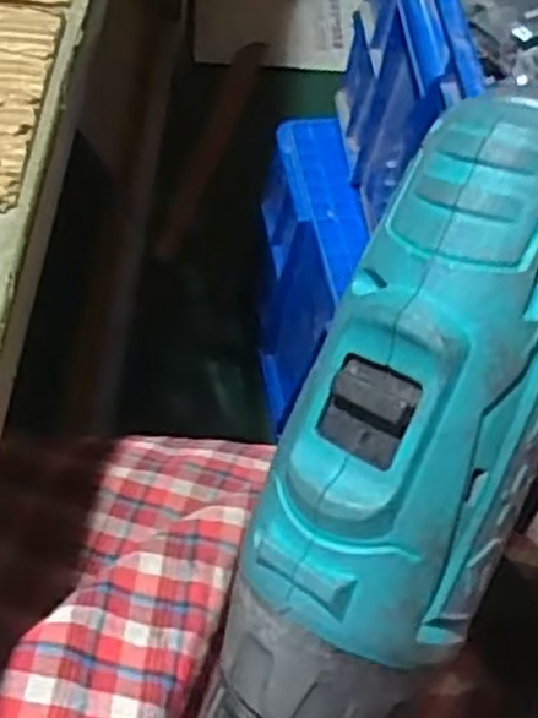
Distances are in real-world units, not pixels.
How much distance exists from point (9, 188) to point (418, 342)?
0.204 m

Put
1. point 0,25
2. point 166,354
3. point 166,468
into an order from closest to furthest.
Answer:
point 0,25, point 166,468, point 166,354

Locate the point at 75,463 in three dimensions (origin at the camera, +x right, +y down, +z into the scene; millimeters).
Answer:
(-93, 50, 425)

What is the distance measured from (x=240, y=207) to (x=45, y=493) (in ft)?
3.188

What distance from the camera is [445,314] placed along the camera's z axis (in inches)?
6.97

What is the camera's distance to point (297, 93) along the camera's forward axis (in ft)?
4.849

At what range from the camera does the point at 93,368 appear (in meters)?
1.027

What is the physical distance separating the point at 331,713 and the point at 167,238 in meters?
1.063

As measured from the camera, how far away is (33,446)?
434mm

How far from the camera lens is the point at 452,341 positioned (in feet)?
0.576

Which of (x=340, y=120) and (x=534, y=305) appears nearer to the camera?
(x=534, y=305)

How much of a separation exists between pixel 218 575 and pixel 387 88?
0.556 meters

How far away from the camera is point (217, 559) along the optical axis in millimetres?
362

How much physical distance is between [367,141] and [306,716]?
0.746 meters

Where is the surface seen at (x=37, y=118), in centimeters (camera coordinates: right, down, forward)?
(-9.2, -9.6, 34.7)

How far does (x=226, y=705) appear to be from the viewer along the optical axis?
0.668 feet

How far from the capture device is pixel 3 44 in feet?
1.208

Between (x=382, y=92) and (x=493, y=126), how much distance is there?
656 millimetres

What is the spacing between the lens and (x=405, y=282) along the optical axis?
0.183 metres

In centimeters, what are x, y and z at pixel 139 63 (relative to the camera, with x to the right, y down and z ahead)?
(-18.3, -41.7, 123.5)

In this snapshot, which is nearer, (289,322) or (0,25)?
(0,25)

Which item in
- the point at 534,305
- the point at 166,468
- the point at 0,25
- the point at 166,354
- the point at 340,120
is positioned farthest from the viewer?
the point at 166,354
